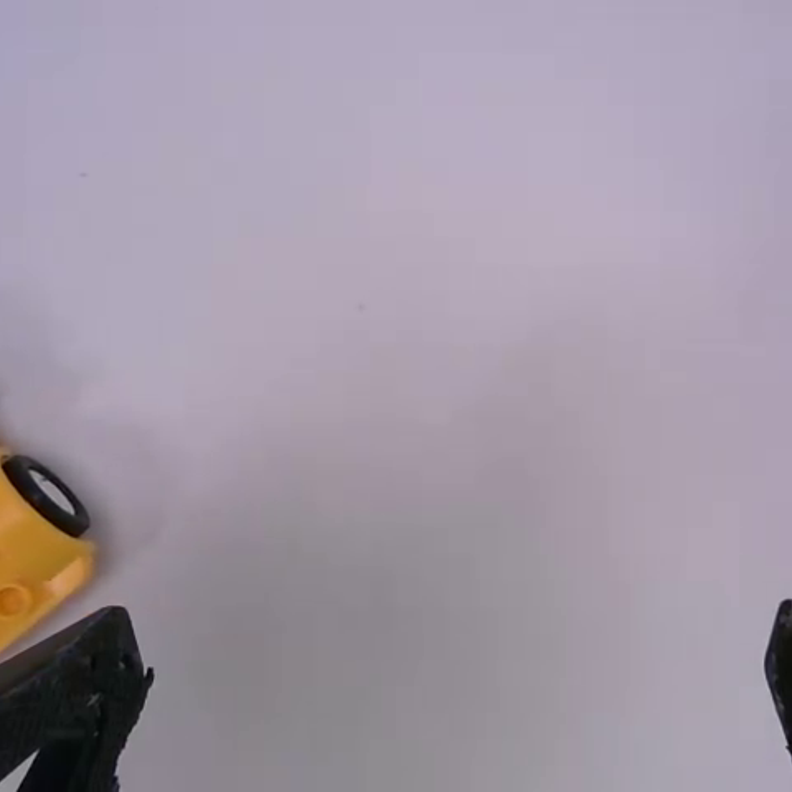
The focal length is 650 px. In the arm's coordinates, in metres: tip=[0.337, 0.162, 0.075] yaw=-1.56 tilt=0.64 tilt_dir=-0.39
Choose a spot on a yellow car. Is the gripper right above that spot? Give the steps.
Yellow car: at (4, 551)
Spot straight below the gripper: (356, 560)
Gap right in the picture ≈ -0.088 m
Gap up in the picture ≈ 0.008 m
Picture right, in the arm's axes = (cos(yaw), sin(yaw)) = (cos(-1.56), sin(-1.56)) = (0.011, -1.000)
Picture up, in the arm's axes = (-sin(yaw), cos(yaw)) = (1.000, 0.011)
Move = gap right × picture right + gap up × picture up = -0.088 × (0.011, -1.000) + 0.008 × (1.000, 0.011) = (0.007, 0.088) m
Target = tip + move = (0.337, 0.162) + (0.007, 0.088) = (0.344, 0.250) m
Length of the move = √(0.007² + 0.088²) = 0.088 m
Lined up (within 0.02 m)? 0.088 ≥ 0.02, so no
